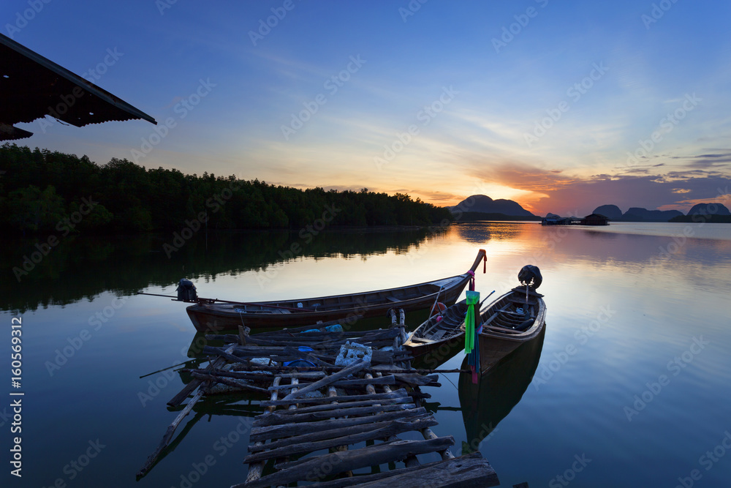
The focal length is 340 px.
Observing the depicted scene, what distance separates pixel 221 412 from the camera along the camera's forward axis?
7426 mm

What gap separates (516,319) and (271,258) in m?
25.3

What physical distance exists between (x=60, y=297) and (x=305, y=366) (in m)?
15.5

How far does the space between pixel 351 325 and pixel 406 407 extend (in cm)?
771

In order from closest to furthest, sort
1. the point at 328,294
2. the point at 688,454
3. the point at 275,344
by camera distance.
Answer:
the point at 688,454, the point at 275,344, the point at 328,294

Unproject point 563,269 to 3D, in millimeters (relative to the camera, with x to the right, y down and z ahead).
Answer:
(15524, 2009, 27016)

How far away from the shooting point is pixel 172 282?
67.4ft

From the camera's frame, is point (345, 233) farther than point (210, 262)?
Yes

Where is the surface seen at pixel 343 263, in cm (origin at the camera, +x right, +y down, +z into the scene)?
(-201, 178, 3095)

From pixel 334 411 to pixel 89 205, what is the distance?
63814mm

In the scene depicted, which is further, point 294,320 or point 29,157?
point 29,157

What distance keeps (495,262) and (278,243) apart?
31.3 meters

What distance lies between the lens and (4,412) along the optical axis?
7.01m

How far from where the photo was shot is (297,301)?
526 inches

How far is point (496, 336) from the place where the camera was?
862 centimetres

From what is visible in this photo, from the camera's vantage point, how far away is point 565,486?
18.4 feet

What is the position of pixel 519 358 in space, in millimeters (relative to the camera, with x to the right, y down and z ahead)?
(4646, 3465, 10391)

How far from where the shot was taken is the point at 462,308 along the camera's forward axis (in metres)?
13.1

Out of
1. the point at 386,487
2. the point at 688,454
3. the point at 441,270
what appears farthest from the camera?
the point at 441,270

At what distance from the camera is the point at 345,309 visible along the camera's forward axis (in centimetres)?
1246

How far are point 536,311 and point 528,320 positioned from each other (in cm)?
176

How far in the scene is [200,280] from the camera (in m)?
21.6

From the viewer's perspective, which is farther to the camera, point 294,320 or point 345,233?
point 345,233
